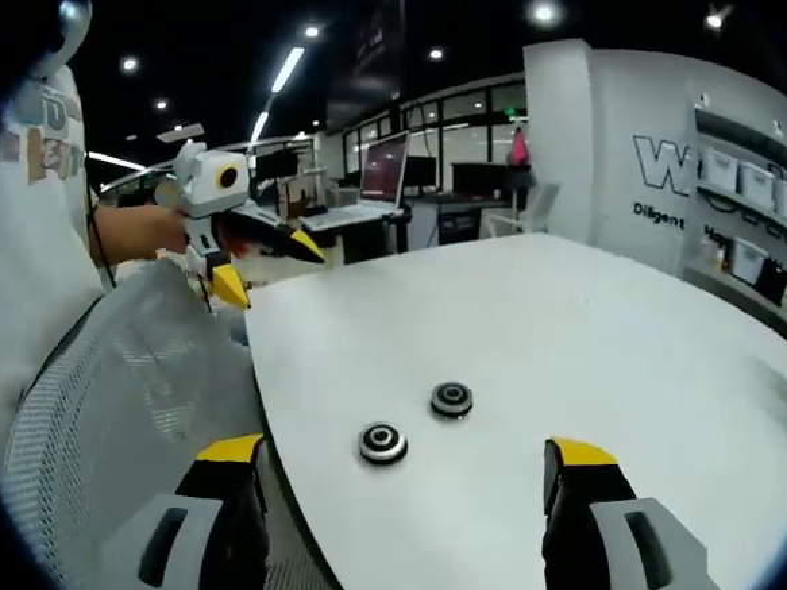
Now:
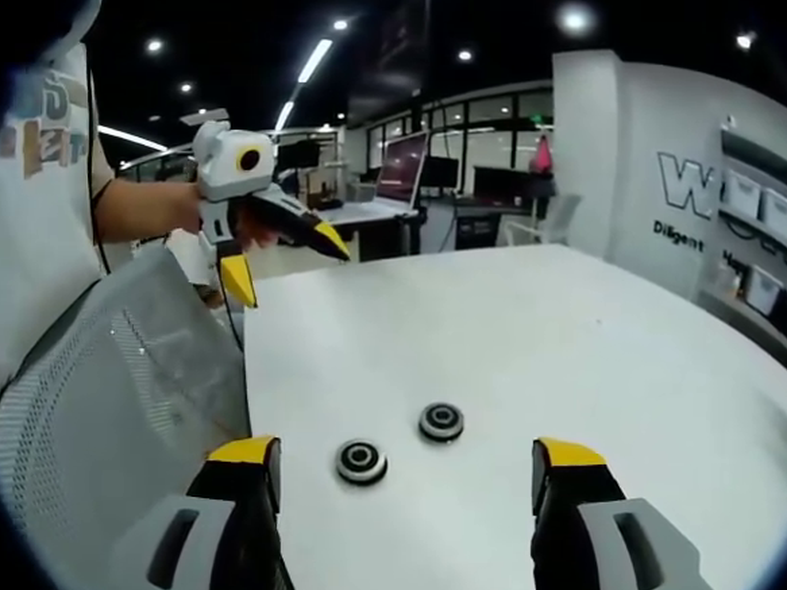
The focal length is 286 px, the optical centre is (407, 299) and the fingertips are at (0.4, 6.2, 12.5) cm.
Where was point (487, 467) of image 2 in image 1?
[499, 439]
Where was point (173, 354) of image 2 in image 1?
[181, 359]
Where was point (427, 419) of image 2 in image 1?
[438, 397]
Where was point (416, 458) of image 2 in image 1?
[431, 436]
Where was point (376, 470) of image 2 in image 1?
[397, 449]
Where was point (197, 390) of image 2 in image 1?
[208, 393]
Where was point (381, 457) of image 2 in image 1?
[401, 436]
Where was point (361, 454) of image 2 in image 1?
[382, 435]
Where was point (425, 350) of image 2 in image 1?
[426, 337]
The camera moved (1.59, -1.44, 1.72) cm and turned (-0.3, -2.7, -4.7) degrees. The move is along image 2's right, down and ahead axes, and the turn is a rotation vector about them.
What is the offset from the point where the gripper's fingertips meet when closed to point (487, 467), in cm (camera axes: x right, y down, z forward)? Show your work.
Match in image 1: (499, 439)
Lens distortion: too large to triangulate
Depth ≈ 21.8 cm
Right of the camera ≈ 7.3 cm
Down from the camera ≈ 15.2 cm
From the fingertips = (right, down, depth) − fingertips = (7.3, 15.2, 21.8) − (0.4, 6.2, 12.5) = (6.9, 9.0, 9.3) cm
If I closed now, would that point be between the fingertips? no
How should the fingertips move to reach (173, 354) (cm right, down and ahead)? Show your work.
Match in image 1: (181, 359)
Lens distortion: too large to triangulate
Depth ≈ 21.6 cm
Right of the camera ≈ -23.9 cm
Down from the camera ≈ 5.6 cm
From the fingertips = (right, down, depth) − fingertips = (-23.9, 5.6, 21.6) − (0.4, 6.2, 12.5) = (-24.3, -0.6, 9.1) cm
If I closed now, would that point be between the fingertips? no
